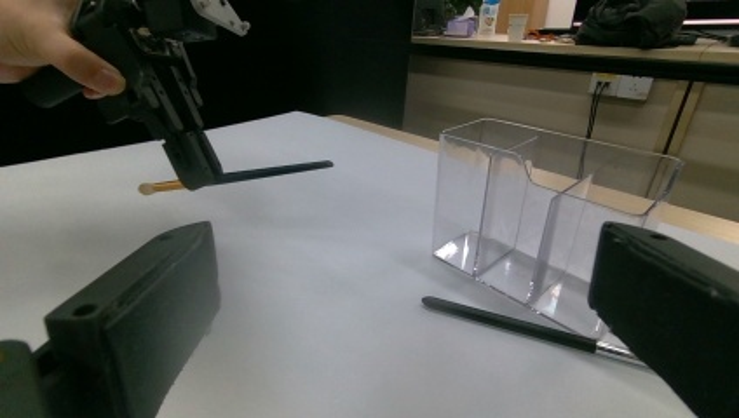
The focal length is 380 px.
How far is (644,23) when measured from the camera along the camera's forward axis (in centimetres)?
112.5

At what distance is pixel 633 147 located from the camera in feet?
4.25

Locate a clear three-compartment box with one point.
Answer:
[558, 209]

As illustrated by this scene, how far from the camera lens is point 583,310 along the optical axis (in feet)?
0.71

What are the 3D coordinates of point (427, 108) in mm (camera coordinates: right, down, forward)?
(286, -481, 1835)

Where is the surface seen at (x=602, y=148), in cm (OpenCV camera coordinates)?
(14.6, -3.7, 23.6)

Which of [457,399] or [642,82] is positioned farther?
[642,82]

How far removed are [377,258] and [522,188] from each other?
0.12 meters

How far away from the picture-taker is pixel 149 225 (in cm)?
34.7

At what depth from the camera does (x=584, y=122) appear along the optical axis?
4.502ft

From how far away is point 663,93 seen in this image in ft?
3.91

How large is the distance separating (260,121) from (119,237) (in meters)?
0.39

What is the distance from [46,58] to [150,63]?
5.6cm

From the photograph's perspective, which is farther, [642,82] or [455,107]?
[455,107]

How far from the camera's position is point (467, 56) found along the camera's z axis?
1206mm

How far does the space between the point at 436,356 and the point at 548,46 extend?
1.42m

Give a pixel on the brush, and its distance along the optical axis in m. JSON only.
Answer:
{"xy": [269, 173], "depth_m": 0.310}

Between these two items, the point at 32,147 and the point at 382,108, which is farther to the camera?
the point at 382,108

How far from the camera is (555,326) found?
23.3cm
